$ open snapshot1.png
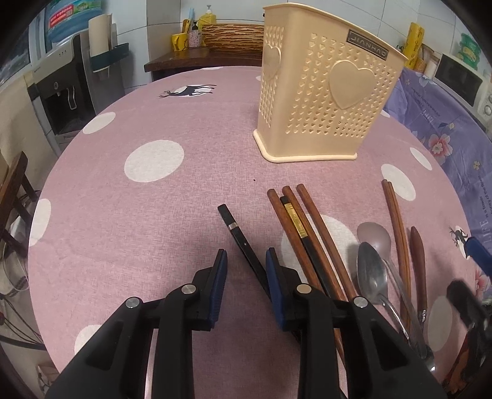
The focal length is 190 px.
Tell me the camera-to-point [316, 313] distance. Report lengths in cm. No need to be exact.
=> Depth: 6 centimeters.
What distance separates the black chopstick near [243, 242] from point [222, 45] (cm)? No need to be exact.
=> Best guess: 77 centimeters.
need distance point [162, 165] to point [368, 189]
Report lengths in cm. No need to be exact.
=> 23 centimeters
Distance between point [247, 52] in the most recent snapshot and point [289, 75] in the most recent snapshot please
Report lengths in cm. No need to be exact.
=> Roughly 66 centimeters.
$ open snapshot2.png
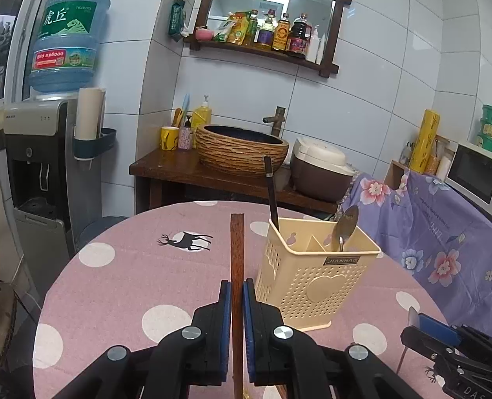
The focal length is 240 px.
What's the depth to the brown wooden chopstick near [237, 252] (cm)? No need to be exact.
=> About 11 centimeters.
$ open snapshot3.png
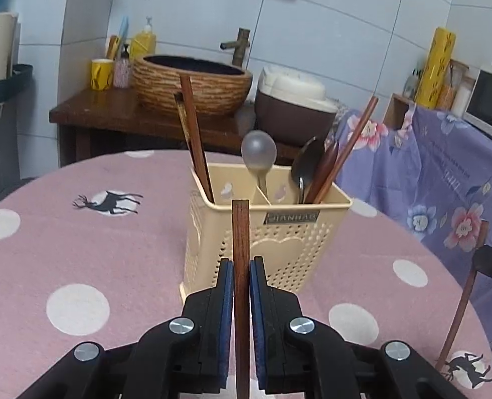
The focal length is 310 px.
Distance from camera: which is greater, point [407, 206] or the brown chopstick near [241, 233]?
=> Point [407, 206] is farther.
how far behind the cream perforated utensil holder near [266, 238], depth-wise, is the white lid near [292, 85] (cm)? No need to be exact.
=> Looks like 49 centimeters.
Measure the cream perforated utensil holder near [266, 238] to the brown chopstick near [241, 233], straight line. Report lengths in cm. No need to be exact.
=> It's about 14 centimeters.
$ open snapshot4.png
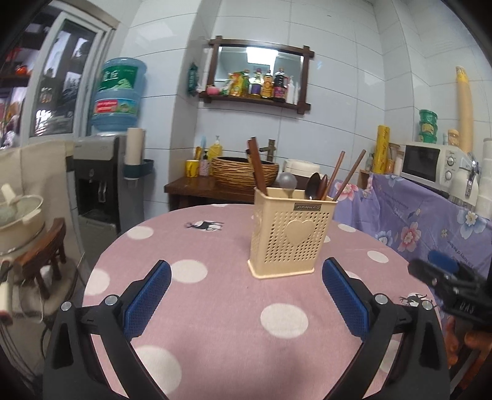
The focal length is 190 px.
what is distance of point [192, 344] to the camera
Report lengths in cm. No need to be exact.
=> Its depth is about 18 centimeters.
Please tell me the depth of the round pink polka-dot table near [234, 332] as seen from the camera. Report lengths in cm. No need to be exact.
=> 21 centimeters.
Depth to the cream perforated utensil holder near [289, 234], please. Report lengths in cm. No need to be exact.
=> About 30 centimeters from the camera.
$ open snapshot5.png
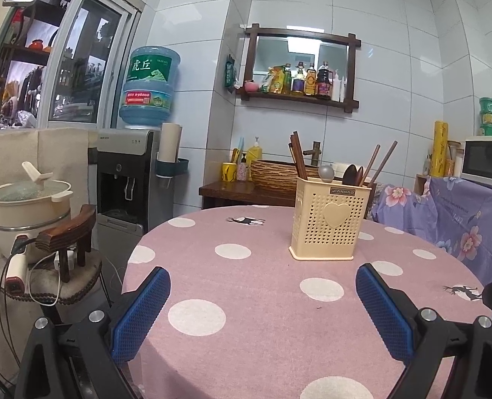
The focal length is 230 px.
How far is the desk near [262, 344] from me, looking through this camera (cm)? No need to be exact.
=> Roughly 21 centimeters from the viewpoint.
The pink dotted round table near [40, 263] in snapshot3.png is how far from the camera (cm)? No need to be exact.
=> Looks like 30 centimeters.
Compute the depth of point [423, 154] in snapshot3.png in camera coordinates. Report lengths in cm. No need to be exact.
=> Close to 101 centimeters.
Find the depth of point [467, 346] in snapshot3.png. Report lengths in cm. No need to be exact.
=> Close to 32 centimeters.
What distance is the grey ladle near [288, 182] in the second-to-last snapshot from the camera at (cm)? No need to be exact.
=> I'd say 35 centimeters.
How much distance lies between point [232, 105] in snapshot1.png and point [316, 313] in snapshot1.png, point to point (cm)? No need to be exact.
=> The distance is about 29 centimeters.
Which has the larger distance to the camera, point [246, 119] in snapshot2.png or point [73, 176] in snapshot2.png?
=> Point [246, 119] in snapshot2.png sits farther back.
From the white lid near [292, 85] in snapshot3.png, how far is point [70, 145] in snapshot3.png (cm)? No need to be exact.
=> About 72 centimeters apart.
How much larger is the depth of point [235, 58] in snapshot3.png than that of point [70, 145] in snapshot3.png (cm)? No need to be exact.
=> by 17 centimeters
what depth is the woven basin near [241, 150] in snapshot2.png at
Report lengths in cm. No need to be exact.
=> 82 centimeters, roughly.
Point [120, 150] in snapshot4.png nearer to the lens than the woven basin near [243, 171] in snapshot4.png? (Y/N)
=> Y
